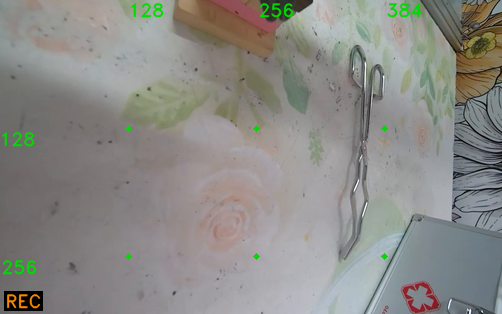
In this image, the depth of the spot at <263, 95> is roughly 188 mm.
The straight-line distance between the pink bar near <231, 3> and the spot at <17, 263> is 173 mm.
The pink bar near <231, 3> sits 144 mm from the camera.
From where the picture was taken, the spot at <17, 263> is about 125 mm away.
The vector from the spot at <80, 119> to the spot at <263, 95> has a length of 121 mm.
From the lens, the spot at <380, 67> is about 280 mm away.
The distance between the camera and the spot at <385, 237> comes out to 301 mm.
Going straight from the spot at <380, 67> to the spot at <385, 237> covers 222 mm.
